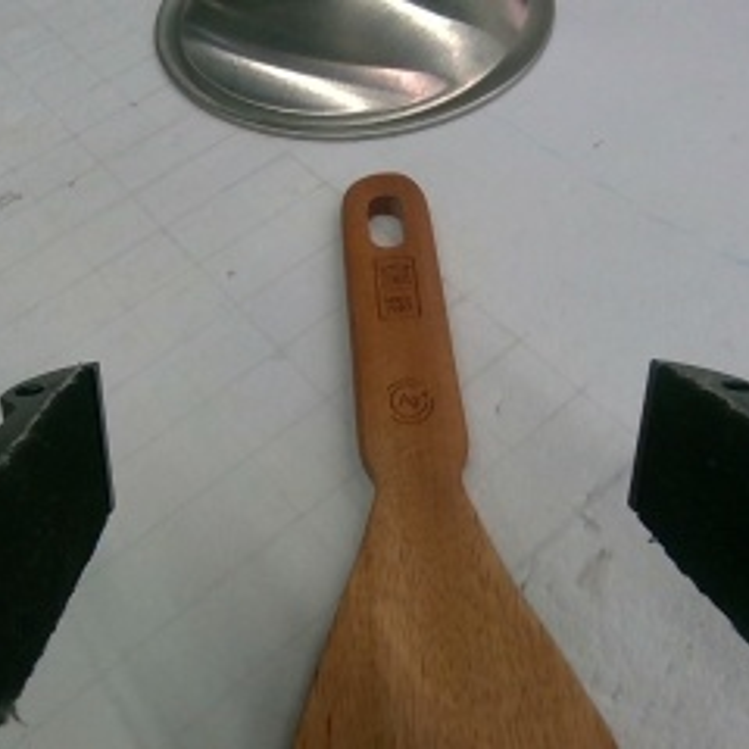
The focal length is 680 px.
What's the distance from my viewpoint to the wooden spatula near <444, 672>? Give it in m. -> Depth: 0.131m.
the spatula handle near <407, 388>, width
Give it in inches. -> Just about 0.9in.
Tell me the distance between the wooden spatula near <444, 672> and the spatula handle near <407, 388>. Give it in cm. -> It comes to 6.2cm.
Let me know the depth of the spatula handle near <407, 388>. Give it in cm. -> It's roughly 16.0cm from the lens.
